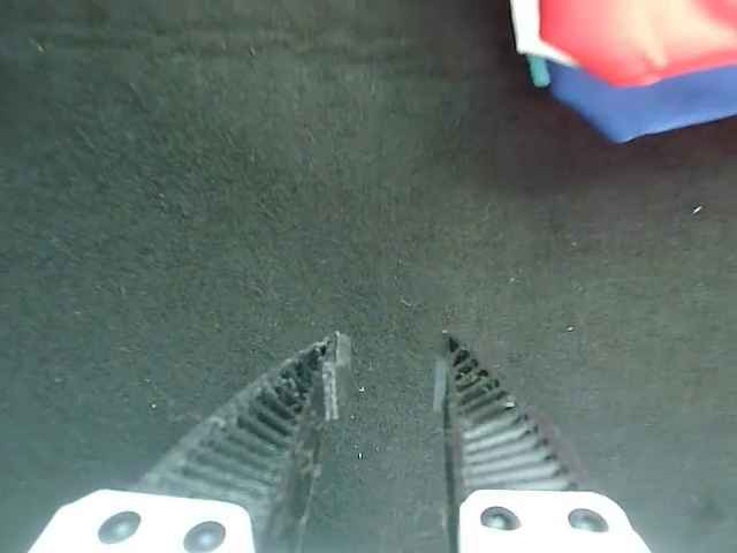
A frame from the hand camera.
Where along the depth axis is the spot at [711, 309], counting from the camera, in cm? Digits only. 21.2
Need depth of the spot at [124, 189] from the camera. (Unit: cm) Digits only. 19.4
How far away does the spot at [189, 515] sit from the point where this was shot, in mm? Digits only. 74
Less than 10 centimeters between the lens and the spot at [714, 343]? no
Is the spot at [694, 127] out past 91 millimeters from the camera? yes
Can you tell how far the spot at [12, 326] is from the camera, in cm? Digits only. 19.7
